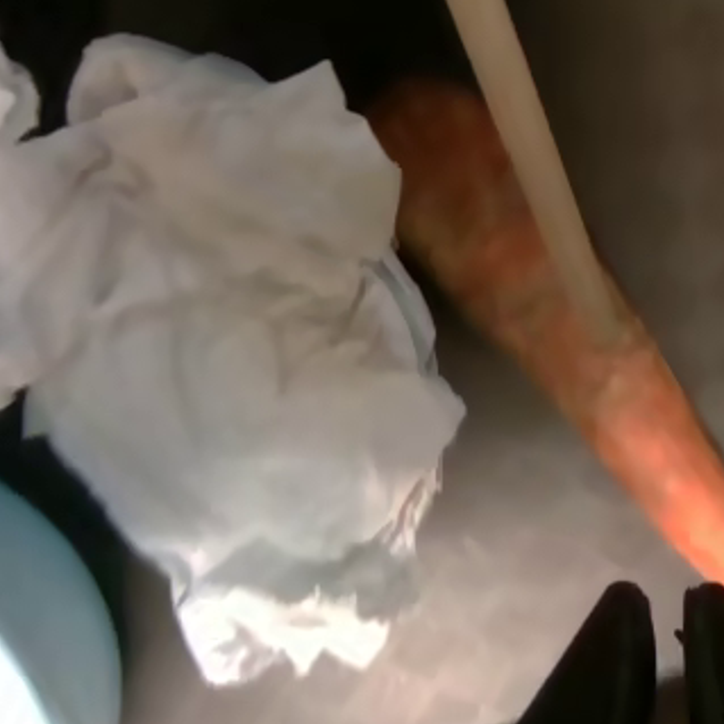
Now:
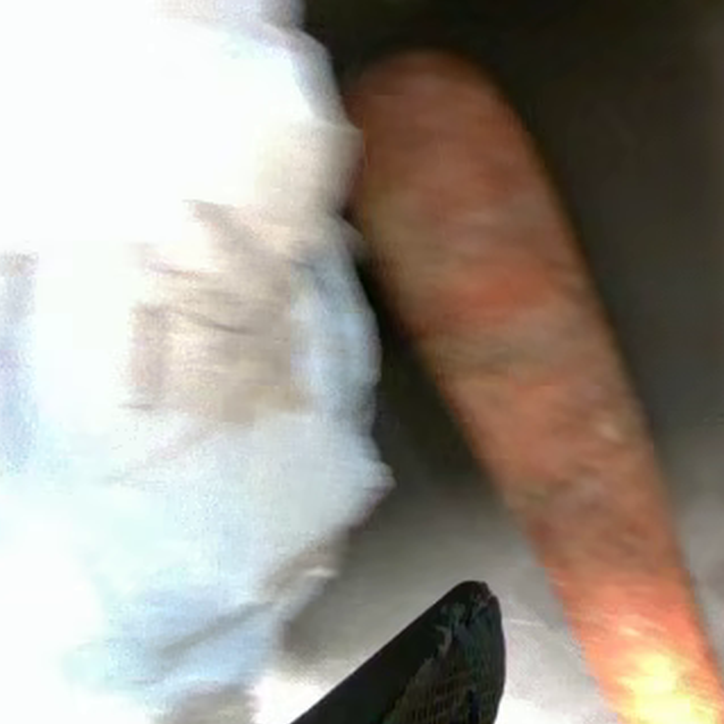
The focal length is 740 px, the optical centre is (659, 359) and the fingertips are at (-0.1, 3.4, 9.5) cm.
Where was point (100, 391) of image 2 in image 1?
[252, 387]
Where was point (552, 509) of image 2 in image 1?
[594, 405]
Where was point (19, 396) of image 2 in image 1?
[197, 403]
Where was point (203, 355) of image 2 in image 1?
[314, 344]
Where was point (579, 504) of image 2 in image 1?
[613, 397]
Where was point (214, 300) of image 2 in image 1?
[313, 303]
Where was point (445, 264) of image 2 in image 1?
[468, 241]
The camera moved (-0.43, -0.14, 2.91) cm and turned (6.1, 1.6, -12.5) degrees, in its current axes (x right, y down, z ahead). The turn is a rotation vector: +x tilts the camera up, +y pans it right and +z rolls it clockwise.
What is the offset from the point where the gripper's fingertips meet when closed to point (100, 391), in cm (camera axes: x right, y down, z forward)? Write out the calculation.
In image 1: (252, 387)
Lens distortion: small
With the camera's turn undone = (252, 387) rotated by (-6.1, -1.6, 12.5) degrees = (218, 374)
Parallax in x = 218 - 100 = 118 px
Pixels from centre = 218 - 659 = -441 px
Depth = (focal length × move right - pixels from centre × move ahead) / parallax = (740 × (-0.43) - (-441) × 2.91) / 118 = (-318.2 - (-1283.31)) / 118 = 965.11 / 118 = 8.2 cm
Right of the camera = (x - centre x) × depth / focal length = (100 - 659) × 8.2 / 740 = -6.2 cm
Down from the camera = (y - centre y) × depth / focal length = (391 - 359) × 8.2 / 740 = 0.4 cm
Offset = (right, down, depth) - fingertips = (-6.2, 0.4, 8.2) - (-0.1, 3.4, 9.5) = (-6.1, -3.0, -1.3) cm
Between the fingers? no
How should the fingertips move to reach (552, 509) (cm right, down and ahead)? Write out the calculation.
In image 1: (594, 405)
Lens distortion: small
With the camera's turn undone = (594, 405) rotated by (-6.1, -1.6, 12.5) degrees = (555, 467)
Parallax in y = 467 - 509 = -42 px
Pixels from centre = 467 - 359 = 108 px
Depth = (focal length × move down - pixels from centre × move ahead) / parallax = (740 × (-0.14) - 108 × 2.91) / (-42) = (-103.6 - 314.28) / (-42) = -417.88 / (-42) = 9.9 cm
Right of the camera = (x - centre x) × depth / focal length = (552 - 659) × 9.9 / 740 = -1.4 cm
Down from the camera = (y - centre y) × depth / focal length = (509 - 359) × 9.9 / 740 = 2.0 cm
Offset = (right, down, depth) - fingertips = (-1.4, 2.0, 9.9) - (-0.1, 3.4, 9.5) = (-1.3, -1.4, 0.4) cm
Between the fingers? maybe
